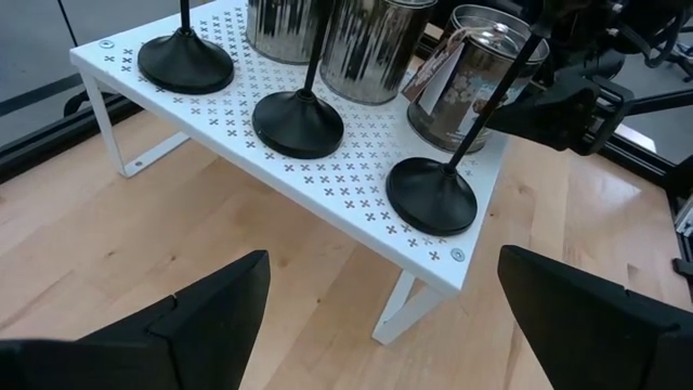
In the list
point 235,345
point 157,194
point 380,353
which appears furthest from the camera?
point 157,194

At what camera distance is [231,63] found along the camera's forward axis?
0.927 ft

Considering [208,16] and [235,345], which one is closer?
[235,345]

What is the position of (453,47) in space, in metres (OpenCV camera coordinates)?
(0.071, -0.104, 0.239)

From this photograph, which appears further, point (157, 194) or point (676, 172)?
point (676, 172)

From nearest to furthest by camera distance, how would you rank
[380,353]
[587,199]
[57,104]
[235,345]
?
[235,345]
[380,353]
[587,199]
[57,104]

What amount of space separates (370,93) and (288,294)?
0.649 ft

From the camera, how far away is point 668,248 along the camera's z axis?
535 millimetres

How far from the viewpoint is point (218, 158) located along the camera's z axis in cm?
40.7

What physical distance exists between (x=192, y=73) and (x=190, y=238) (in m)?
0.159

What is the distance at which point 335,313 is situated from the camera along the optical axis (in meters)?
0.329

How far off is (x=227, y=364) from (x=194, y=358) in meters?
0.016

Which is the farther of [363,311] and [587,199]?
[587,199]

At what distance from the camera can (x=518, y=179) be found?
54.0cm

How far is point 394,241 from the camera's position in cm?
22.5

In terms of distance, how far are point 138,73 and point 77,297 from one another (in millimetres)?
185

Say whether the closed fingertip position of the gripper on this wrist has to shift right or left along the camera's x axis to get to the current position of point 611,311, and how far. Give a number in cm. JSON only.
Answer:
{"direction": "right", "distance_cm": 4.0}

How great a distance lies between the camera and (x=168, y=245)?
1.072 feet

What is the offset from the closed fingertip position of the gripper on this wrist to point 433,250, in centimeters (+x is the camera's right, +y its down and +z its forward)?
(4.5, 1.5, 11.9)

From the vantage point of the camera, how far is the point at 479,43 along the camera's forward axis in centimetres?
23.5

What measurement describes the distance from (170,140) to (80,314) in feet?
0.677

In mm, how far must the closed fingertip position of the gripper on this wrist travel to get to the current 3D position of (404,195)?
134

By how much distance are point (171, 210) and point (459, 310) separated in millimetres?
313

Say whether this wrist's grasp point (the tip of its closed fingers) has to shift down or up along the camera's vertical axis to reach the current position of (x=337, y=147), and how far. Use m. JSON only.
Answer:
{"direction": "up", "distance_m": 0.057}

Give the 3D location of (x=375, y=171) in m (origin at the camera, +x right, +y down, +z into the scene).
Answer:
(0.019, -0.020, 0.261)

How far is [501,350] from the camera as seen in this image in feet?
1.153

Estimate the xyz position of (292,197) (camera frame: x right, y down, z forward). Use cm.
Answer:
(-3.8, -0.1, 23.6)
